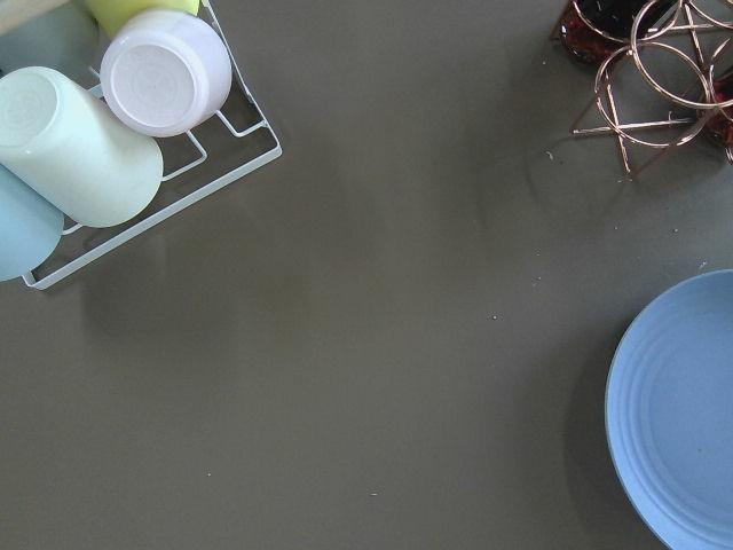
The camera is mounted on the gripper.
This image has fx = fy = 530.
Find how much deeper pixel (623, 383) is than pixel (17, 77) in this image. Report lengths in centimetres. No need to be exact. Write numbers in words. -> Eleven centimetres.
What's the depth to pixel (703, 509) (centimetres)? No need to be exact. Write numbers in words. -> Thirty-nine centimetres.
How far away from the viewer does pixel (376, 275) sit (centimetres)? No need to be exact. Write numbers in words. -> Forty-three centimetres.
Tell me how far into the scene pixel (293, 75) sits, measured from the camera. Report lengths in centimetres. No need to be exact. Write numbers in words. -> Forty-six centimetres.
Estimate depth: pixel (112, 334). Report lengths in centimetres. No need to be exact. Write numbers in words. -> Forty-two centimetres.
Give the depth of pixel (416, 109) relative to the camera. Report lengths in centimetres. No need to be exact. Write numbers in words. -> Forty-six centimetres.
